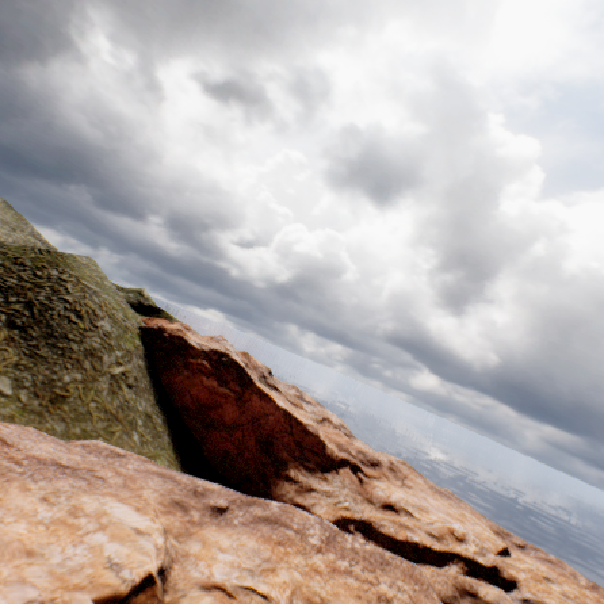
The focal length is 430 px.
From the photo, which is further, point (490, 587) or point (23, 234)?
point (23, 234)

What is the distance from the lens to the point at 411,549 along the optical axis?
132 feet

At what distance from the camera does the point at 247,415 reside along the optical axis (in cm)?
4339

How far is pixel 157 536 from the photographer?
2289 cm

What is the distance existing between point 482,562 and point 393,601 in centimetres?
1891

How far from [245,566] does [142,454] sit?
12.6m

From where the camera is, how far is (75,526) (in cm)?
2043

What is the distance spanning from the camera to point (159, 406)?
1576 inches

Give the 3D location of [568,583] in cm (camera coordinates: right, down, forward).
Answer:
(3265, 3378, 5613)

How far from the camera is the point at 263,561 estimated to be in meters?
25.9

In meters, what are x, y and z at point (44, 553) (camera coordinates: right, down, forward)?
(-9.70, 9.32, 18.21)

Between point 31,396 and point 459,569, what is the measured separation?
36.6 m

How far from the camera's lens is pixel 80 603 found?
16884mm

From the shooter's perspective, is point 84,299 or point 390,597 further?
point 84,299

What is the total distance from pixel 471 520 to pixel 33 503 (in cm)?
5080

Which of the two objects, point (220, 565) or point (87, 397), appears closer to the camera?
point (220, 565)

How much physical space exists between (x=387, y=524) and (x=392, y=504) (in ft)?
23.0

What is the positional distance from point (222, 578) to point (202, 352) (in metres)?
24.2

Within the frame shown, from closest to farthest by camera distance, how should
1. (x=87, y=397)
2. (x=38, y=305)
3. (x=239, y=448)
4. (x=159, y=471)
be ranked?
(x=159, y=471), (x=87, y=397), (x=38, y=305), (x=239, y=448)

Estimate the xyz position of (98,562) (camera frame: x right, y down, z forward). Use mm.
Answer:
(-7914, 10022, 18803)

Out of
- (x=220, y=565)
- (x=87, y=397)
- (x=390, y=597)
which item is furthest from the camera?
(x=87, y=397)

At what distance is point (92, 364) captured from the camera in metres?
35.4

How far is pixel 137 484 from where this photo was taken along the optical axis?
26.1m
